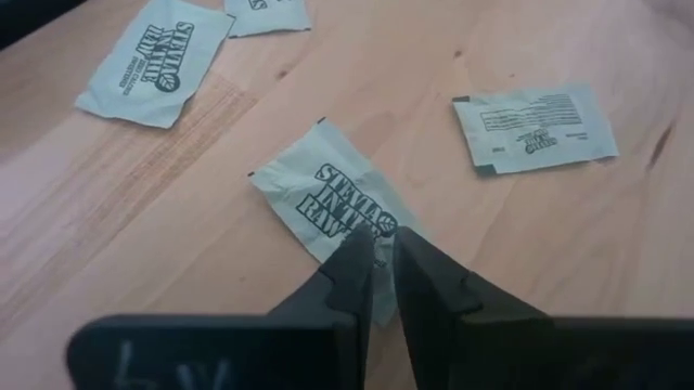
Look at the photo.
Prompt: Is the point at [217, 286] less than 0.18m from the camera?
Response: Yes.

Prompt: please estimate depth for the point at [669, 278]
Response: 0.088m.

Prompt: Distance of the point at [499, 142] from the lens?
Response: 0.102m.

